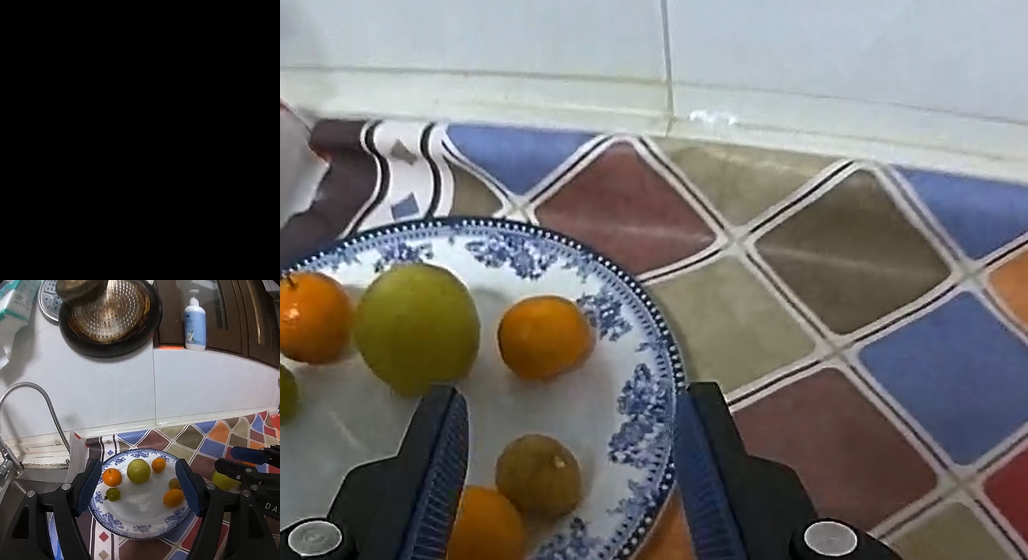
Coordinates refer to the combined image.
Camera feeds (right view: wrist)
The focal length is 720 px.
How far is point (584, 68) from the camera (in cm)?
34.5
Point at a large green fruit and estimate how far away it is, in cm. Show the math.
Location: (417, 324)
Edges: (358, 351), (475, 304)
Size in pixels = √((475 - 358)² + (351 - 304)²) = 126 px
True size ≈ 4.9 cm
Depth = focal length × true size / size in pixels = 720 × 4.9 / 126 = 28.0 cm
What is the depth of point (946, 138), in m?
0.29
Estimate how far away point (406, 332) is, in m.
0.26
